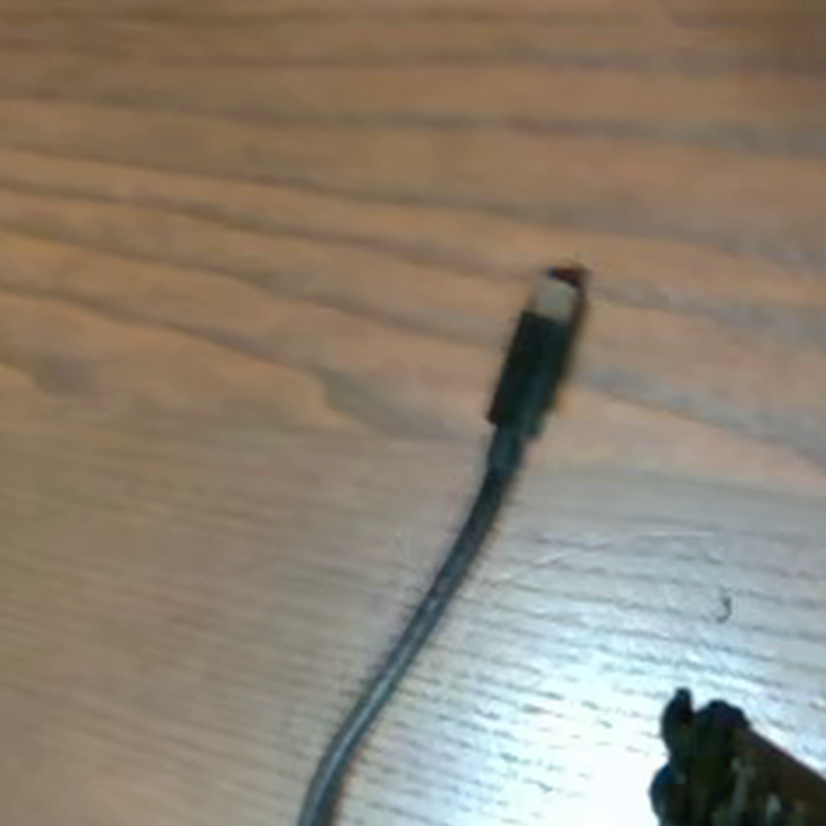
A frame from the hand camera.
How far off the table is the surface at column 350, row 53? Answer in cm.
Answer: 0
